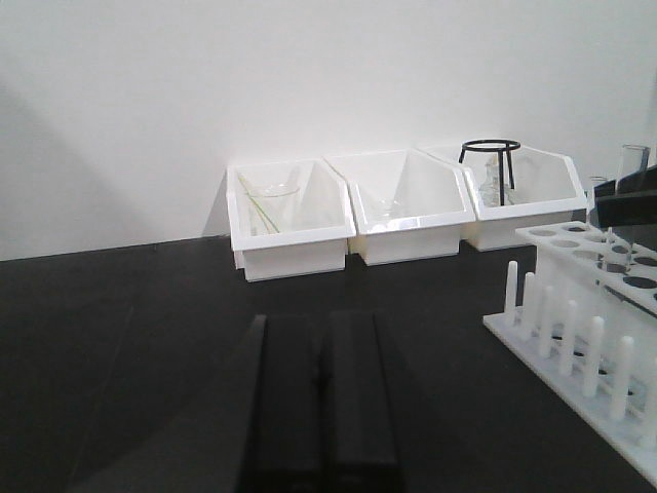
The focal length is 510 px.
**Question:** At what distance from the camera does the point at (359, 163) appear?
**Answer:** Roughly 85 cm

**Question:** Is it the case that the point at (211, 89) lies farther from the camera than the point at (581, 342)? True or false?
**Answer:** True

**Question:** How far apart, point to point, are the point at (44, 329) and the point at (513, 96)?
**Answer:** Roughly 78 cm

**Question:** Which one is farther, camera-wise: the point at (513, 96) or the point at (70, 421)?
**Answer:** The point at (513, 96)

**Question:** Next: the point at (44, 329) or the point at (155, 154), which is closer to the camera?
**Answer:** The point at (44, 329)

